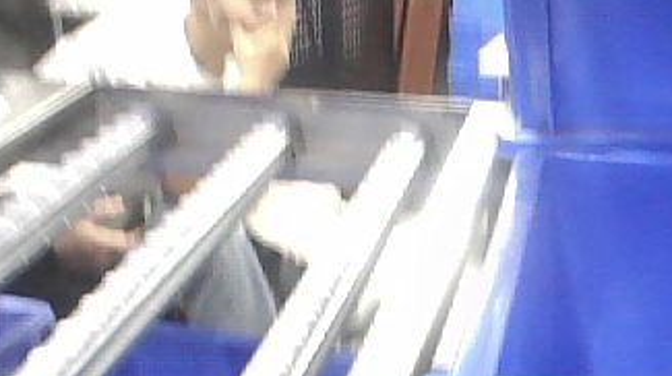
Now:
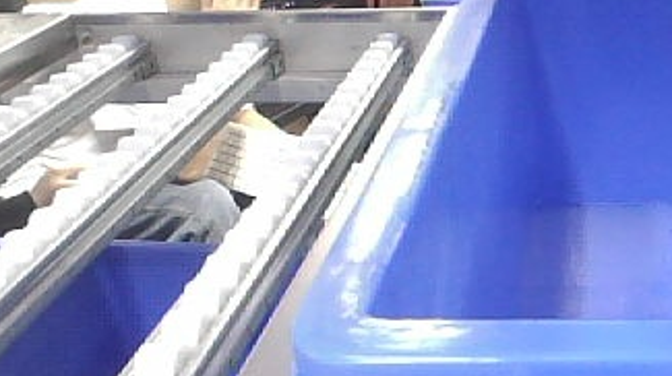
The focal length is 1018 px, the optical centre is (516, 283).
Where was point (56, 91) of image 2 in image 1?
[71, 178]
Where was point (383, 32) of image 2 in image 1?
[407, 122]
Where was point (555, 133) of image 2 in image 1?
[574, 327]
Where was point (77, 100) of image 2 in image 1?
[93, 184]
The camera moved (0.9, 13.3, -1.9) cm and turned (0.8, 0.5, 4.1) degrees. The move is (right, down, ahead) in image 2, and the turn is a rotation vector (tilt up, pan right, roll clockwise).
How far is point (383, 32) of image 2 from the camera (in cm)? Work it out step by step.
Same point in image 1: (407, 122)
Lens distortion: small
Without the rotation = (407, 122) rotated by (-0.8, -0.5, -4.1) degrees = (388, 145)
Parallax in y = 145 - 32 = 113 px
Pixels from centre = 145 - 283 = -138 px
Depth = (focal length * move down - pixels from centre * move ahead) / parallax = (1018 * 13.3 - (-138) * (-1.9)) / 113 = (13539.4 - 262.2) / 113 = 13277.2 / 113 = 117.5 cm
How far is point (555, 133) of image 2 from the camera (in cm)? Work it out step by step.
Same point in image 1: (574, 327)
Lens distortion: small
Without the rotation = (574, 327) rotated by (-0.8, -0.5, -4.1) degrees = (569, 337)
Parallax in y = 337 - 133 = 204 px
Pixels from centre = 337 - 283 = 54 px
Depth = (focal length * move down - pixels from centre * move ahead) / parallax = (1018 * 13.3 - 54 * (-1.9)) / 204 = (13539.4 - (-102.6)) / 204 = 13642 / 204 = 66.9 cm
